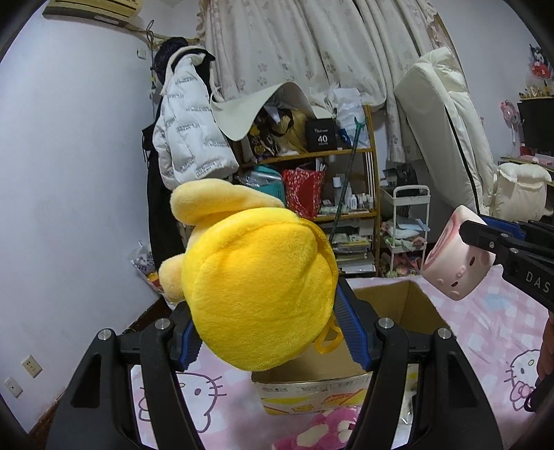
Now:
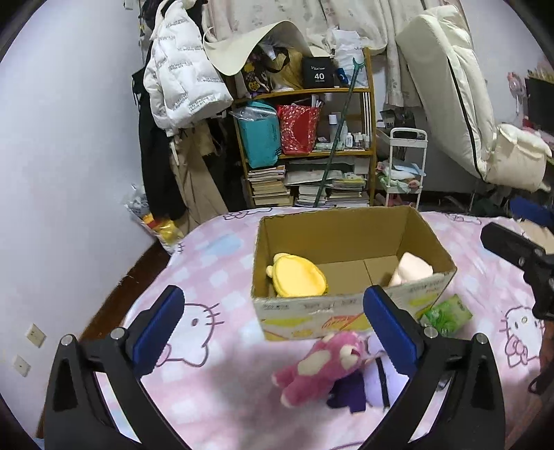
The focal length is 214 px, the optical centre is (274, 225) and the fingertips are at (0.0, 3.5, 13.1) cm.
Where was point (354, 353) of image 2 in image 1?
[351, 427]
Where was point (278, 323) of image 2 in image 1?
[278, 401]
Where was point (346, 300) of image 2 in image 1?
[343, 383]
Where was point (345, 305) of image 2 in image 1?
[342, 386]
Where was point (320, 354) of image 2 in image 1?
[319, 428]
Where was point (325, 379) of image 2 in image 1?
[322, 449]
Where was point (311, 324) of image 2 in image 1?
[310, 401]
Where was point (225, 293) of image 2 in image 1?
[228, 368]
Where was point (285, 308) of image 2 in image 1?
[283, 390]
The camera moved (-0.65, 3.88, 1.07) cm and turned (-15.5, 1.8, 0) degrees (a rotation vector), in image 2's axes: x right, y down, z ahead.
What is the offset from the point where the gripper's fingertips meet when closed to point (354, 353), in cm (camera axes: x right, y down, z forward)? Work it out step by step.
Match in image 1: (351, 427)
Lens distortion: too large to triangulate
Depth ~ 19.7 cm
Right of the camera ~ 9.0 cm
Down from the camera ~ 14.3 cm
From the fingertips = (right, down, depth) - fingertips = (9.0, 14.3, 19.7) - (0.0, 3.5, 13.1) = (9.0, 10.8, 6.6) cm
Between the fingers? no
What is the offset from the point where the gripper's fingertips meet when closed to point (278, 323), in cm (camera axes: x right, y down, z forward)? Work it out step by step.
Match in image 1: (278, 401)
Lens distortion: too large to triangulate
Depth ~ 22.4 cm
Right of the camera ~ 0.5 cm
Down from the camera ~ 11.0 cm
From the fingertips = (right, down, depth) - fingertips = (0.5, 11.0, 22.4) - (0.0, 3.5, 13.1) = (0.5, 7.5, 9.3) cm
Between the fingers? no
